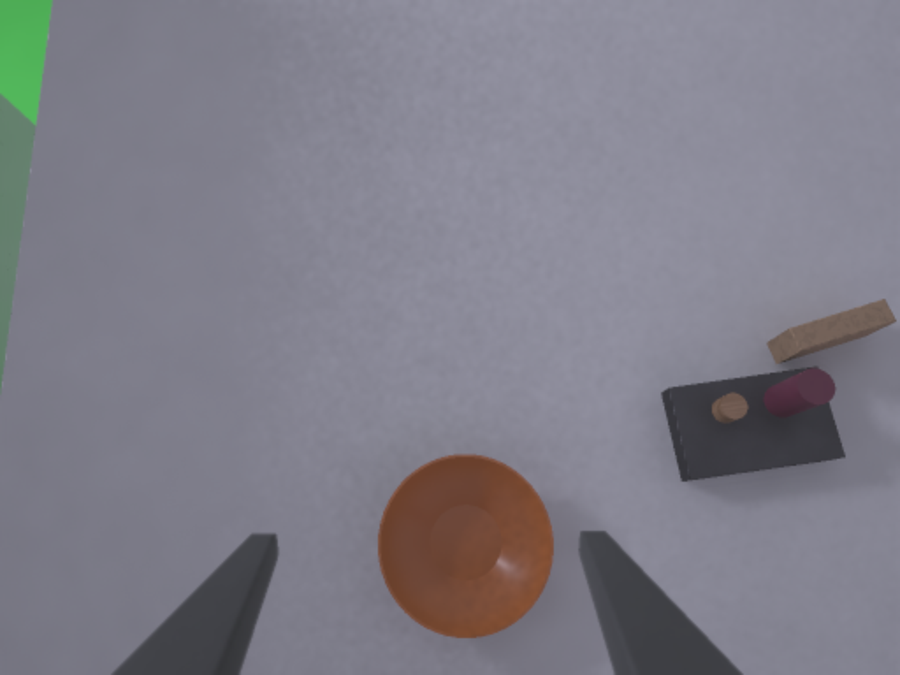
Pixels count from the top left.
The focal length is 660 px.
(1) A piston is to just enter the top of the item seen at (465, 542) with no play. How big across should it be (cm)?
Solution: 8.6 cm.
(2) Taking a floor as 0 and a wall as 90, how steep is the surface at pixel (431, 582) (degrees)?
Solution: 39 deg.
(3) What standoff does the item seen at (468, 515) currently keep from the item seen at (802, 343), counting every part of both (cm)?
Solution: 15.8 cm.
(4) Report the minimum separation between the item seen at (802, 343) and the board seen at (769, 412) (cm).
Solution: 0.7 cm.
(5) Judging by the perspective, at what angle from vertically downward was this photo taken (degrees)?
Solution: 16 deg.
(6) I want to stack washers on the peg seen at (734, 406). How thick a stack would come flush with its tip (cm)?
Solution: 1.4 cm.
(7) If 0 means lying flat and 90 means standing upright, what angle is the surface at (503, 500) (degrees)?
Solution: 40 deg.
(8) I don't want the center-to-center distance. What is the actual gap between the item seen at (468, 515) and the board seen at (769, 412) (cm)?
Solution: 7.9 cm.
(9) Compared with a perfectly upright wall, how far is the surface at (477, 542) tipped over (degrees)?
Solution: 90 deg.
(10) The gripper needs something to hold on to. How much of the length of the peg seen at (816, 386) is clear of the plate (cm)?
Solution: 3.9 cm.
